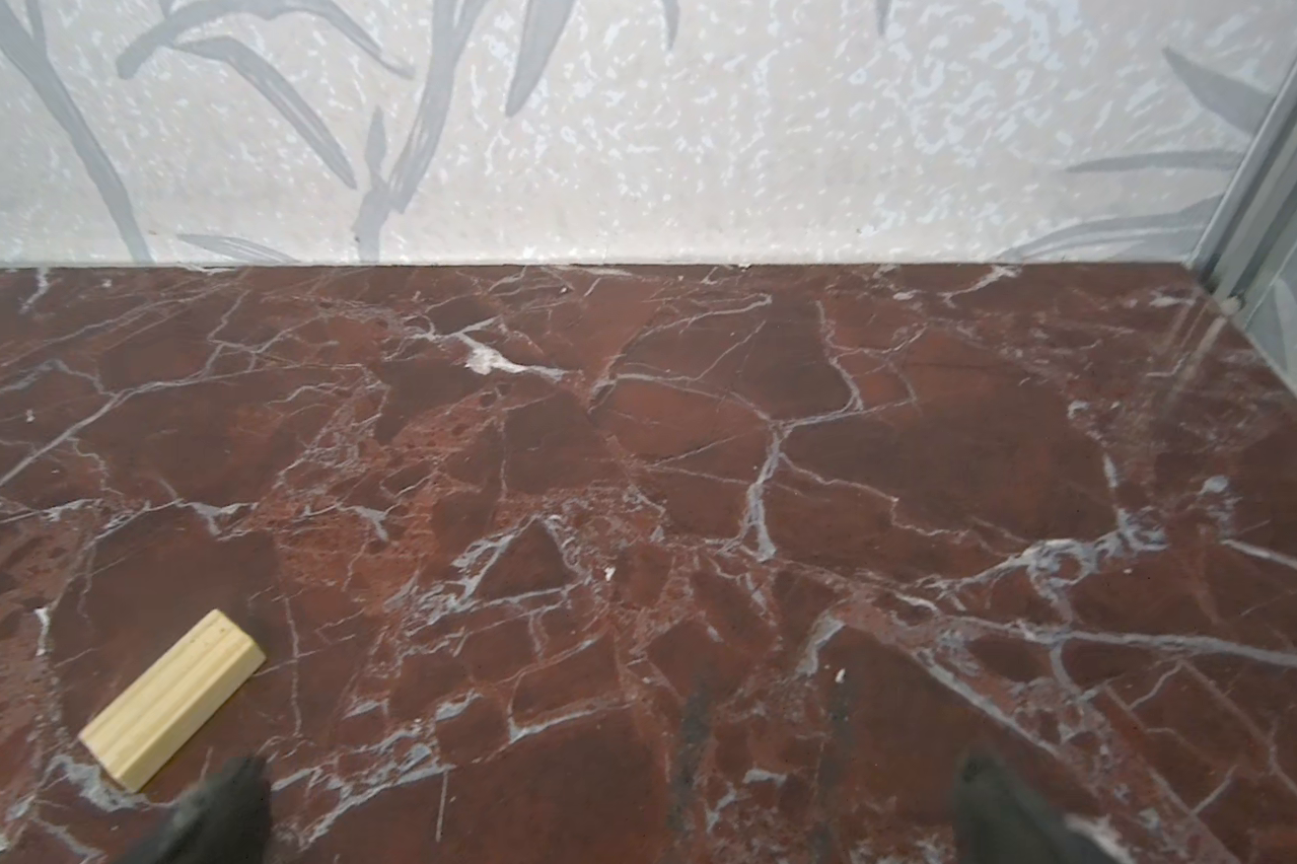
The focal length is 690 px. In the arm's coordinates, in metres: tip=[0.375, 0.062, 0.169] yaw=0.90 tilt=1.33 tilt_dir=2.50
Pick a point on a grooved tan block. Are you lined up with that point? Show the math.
Grooved tan block: at (177, 693)
Going straight down, the gripper lands: below the picture
Offset right in the picture ≈ -0.182 m
Offset up in the picture ≈ 0.098 m
Picture right, in the arm's axes = (cos(yaw), sin(yaw)) = (cos(0.90), sin(0.90)) = (0.622, 0.783)
Picture up, in the arm's axes = (-sin(yaw), cos(yaw)) = (-0.783, 0.622)
Move = offset right × picture right + offset up × picture up = -0.182 × (0.622, 0.783) + 0.098 × (-0.783, 0.622) = (-0.190, -0.082) m
New position = tip + move = (0.375, 0.062) + (-0.190, -0.082) = (0.185, -0.020) m
Length of the move = √((-0.190)² + (-0.082)²) = 0.207 m
Lined up (within 0.02 m)? 0.207 ≥ 0.02, so no
